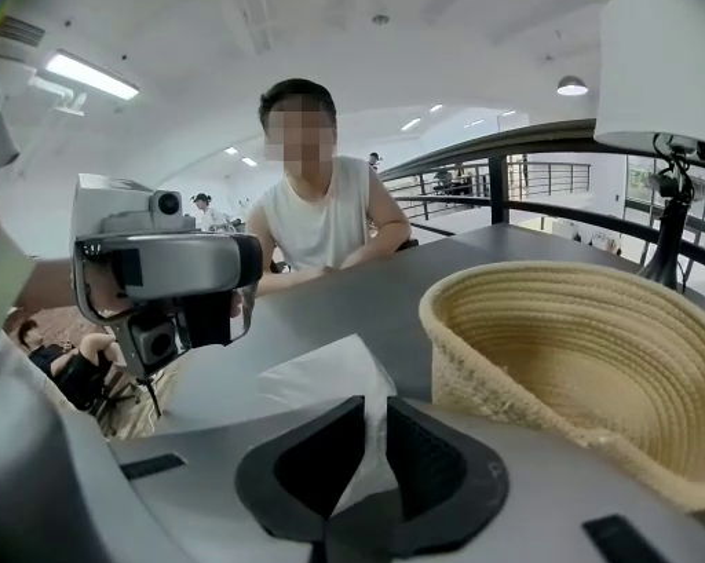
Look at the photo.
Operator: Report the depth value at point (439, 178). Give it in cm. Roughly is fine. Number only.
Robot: 359
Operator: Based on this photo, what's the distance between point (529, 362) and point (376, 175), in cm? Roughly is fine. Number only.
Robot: 61
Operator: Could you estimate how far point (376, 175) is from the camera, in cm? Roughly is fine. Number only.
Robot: 60
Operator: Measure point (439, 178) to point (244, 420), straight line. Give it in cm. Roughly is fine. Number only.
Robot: 440
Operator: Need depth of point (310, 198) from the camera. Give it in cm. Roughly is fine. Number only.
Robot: 57
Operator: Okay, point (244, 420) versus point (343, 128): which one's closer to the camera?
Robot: point (244, 420)
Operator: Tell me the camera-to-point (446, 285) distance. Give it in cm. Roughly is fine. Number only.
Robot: 13
